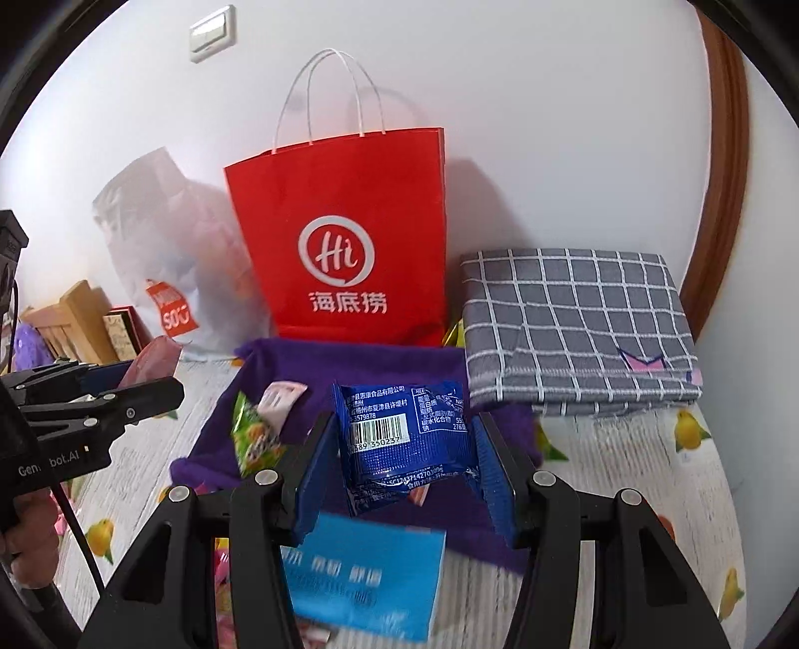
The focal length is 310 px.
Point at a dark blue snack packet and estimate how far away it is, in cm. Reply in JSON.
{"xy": [406, 438], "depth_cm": 10.3}
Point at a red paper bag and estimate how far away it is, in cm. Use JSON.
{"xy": [342, 219], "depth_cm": 28.1}
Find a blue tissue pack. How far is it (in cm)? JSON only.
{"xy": [375, 582], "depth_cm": 15.5}
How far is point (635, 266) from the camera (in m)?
0.352
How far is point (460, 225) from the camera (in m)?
0.405
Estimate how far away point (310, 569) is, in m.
0.161
